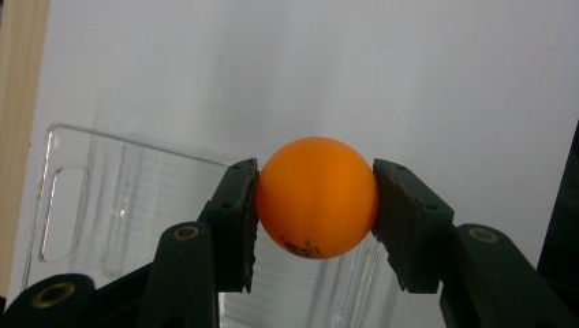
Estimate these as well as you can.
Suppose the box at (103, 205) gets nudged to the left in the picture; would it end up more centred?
no
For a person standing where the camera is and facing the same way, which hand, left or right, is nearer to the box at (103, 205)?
left
